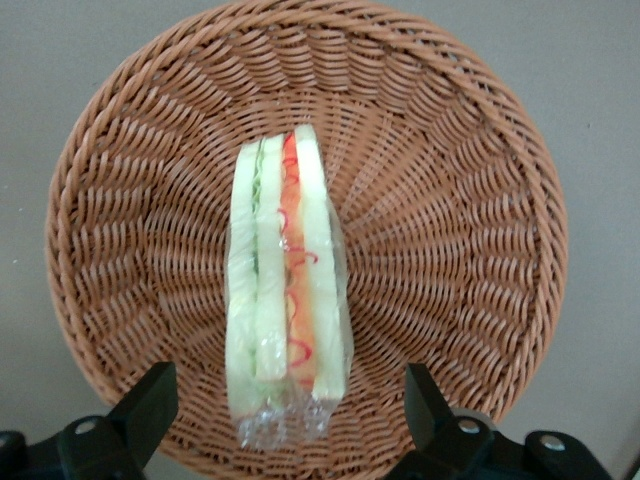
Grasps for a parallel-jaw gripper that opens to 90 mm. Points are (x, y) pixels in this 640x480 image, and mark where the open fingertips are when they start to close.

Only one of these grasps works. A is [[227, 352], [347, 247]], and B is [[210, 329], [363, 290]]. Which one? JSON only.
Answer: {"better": "B", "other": "slips"}

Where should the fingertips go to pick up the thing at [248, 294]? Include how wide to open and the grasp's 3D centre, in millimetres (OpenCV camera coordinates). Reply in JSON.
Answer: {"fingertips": [[205, 314], [368, 288]], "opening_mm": 75, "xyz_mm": [-17, 25, 174]}

